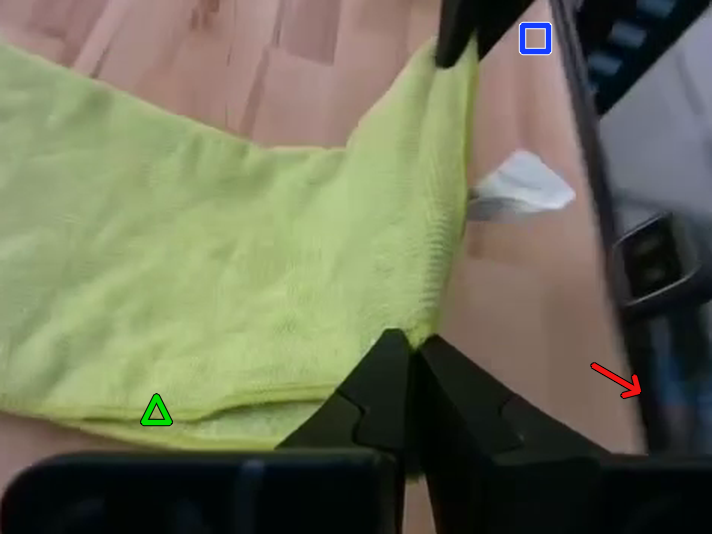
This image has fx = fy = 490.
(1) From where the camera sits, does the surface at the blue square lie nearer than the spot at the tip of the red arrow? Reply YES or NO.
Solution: NO.
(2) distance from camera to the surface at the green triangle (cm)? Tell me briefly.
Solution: The surface at the green triangle sits about 18.7 cm away.
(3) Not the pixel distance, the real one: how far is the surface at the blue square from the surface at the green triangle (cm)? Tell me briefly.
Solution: roughly 38.0 cm
